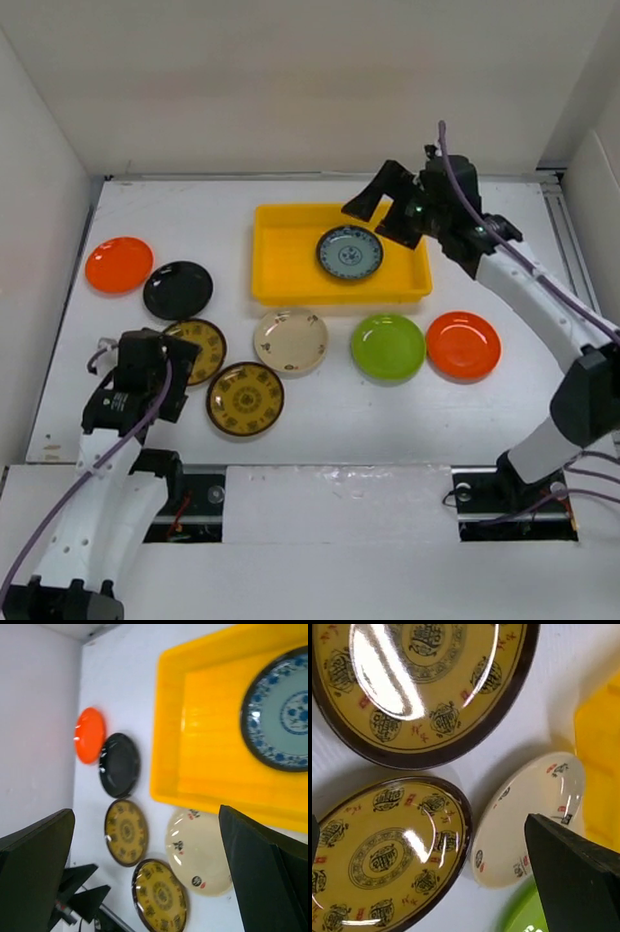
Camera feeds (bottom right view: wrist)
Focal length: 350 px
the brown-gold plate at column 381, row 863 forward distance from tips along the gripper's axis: 3.6 centimetres.
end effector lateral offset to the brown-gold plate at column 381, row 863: 3.2 centimetres left.
